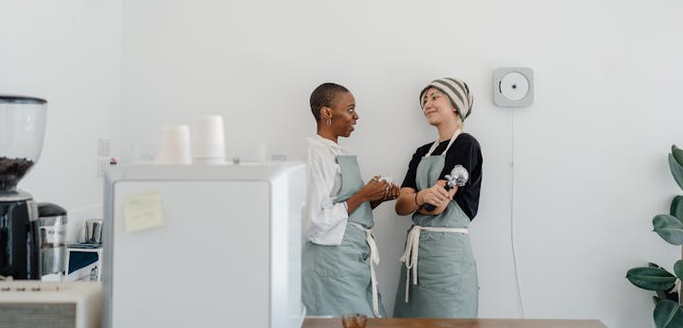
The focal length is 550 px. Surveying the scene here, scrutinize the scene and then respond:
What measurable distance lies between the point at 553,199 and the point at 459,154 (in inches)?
25.4

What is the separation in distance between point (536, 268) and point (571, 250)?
0.62 ft

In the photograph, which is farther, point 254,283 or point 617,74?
point 617,74

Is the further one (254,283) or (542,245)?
(542,245)

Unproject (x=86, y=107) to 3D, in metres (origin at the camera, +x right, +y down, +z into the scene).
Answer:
(-1.11, -0.25, 2.43)

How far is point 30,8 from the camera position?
6.39 feet

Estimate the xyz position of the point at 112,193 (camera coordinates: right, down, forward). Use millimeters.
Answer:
(-418, 53, 1011)

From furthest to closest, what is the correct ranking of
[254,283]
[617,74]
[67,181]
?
1. [617,74]
2. [67,181]
3. [254,283]

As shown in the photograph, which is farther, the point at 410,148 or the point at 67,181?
the point at 410,148

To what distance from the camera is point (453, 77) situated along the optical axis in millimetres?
2726

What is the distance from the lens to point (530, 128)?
8.87ft

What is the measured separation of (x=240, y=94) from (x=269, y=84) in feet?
0.50

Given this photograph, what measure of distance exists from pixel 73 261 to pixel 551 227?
2.14 meters

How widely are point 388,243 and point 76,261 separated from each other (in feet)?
4.59

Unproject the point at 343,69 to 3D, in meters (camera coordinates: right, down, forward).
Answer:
(0.01, -0.47, 2.74)

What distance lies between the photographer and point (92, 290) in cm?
110

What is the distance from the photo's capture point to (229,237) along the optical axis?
1005mm

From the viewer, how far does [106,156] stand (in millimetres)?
2633

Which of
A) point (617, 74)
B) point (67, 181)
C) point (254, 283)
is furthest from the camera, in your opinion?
point (617, 74)

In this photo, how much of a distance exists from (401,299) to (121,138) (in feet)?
5.27

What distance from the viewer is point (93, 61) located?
8.14ft

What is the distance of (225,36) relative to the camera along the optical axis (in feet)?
9.12

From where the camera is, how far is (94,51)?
2491mm
